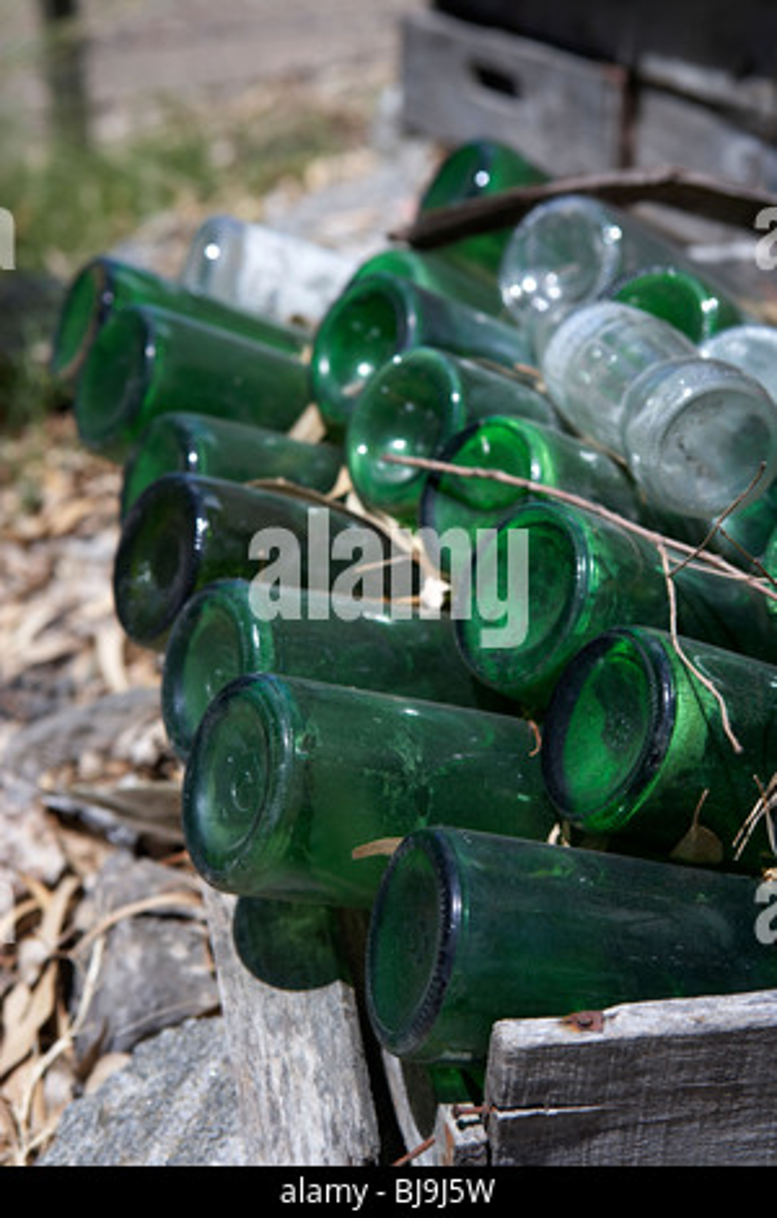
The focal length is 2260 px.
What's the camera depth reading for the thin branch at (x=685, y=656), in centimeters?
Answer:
About 77.5 centimeters.
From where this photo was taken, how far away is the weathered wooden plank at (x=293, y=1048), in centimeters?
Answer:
About 84.3 centimeters.
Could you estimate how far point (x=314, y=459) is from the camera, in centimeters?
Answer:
About 102.1 centimeters.
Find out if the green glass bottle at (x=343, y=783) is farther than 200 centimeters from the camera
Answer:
No.
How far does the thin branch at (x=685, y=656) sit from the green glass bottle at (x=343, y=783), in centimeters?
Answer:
About 12.7 centimeters.
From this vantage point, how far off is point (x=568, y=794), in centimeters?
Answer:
About 79.4 centimeters.
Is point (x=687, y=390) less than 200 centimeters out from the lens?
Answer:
Yes.
